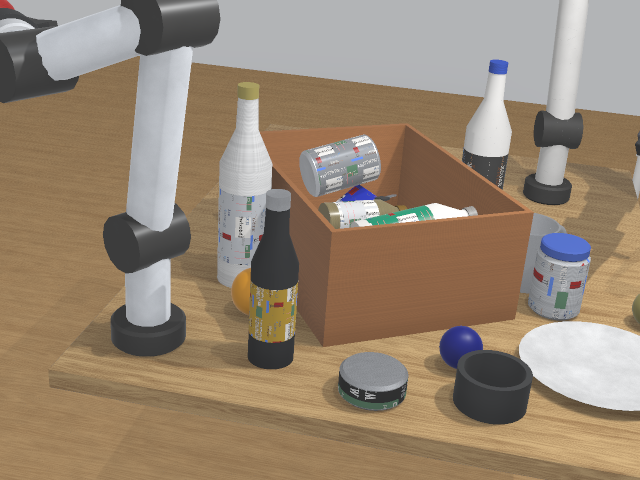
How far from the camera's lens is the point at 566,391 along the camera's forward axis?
114.7 centimetres

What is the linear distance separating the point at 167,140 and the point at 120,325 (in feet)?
0.873

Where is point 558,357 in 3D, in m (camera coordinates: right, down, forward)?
(0.322, 0.159, 1.238)

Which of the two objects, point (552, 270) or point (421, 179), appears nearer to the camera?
point (552, 270)

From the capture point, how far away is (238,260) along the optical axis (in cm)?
134.4

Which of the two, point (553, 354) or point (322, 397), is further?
point (553, 354)

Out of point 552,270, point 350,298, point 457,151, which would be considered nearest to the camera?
point 350,298

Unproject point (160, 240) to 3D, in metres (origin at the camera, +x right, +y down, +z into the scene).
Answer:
(-0.196, 0.001, 1.128)

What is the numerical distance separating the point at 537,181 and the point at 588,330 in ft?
1.740

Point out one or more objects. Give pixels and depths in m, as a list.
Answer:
- can [372,381]: 1.100 m
- ball [458,344]: 1.171 m

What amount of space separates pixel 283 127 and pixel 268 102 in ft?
11.050

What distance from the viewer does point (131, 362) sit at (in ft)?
3.826

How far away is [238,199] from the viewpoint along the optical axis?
51.31 inches

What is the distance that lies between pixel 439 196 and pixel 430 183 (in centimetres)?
3.6

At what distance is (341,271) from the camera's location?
1.189m

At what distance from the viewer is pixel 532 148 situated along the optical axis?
4.933 m

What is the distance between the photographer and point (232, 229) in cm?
132.5

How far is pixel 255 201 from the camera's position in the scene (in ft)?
4.293
